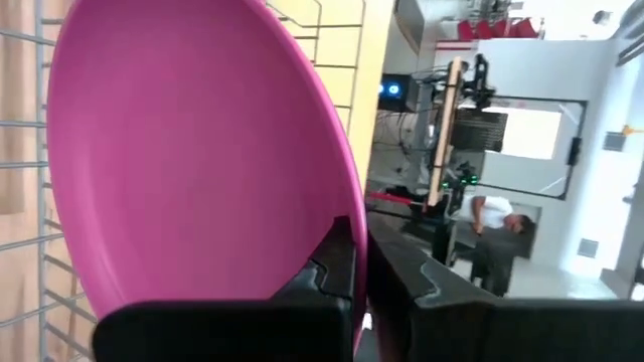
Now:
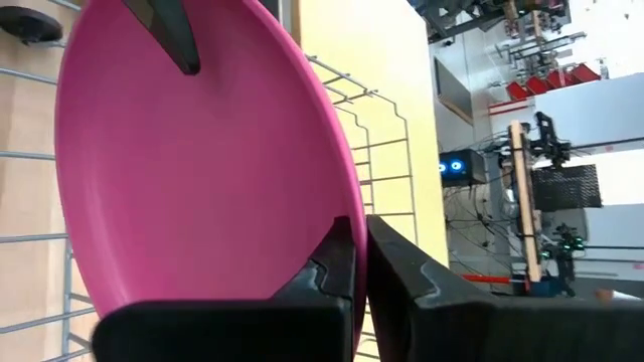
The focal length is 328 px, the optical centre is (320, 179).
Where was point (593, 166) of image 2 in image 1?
[505, 115]
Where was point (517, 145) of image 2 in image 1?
[452, 81]
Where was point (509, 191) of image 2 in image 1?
[431, 127]
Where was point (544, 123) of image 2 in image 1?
[481, 66]
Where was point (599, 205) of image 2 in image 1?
[499, 150]
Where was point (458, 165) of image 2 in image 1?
[395, 89]
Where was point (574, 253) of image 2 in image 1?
[467, 187]
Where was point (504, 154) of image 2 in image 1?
[438, 89]
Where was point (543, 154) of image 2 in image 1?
[471, 96]
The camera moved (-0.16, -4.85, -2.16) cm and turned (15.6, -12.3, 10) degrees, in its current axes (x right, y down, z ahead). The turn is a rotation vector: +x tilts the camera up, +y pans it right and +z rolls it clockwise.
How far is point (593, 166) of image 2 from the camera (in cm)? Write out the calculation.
Match in image 1: (505, 115)
Lens distortion: small
With the camera's turn undone = (505, 115) rotated by (-15.6, 12.3, -10) degrees = (595, 160)
Parallax in y = 160 - 166 = -6 px, too small to triangulate
Estimated depth ≈ 237.1 cm
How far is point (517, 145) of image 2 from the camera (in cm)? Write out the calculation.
Match in image 1: (452, 81)
Lens distortion: small
With the camera's turn undone = (452, 81) rotated by (-15.6, 12.3, -10) degrees = (519, 139)
Parallax in y = 139 - 145 = -6 px, too small to triangulate
Estimated depth ≈ 260.0 cm
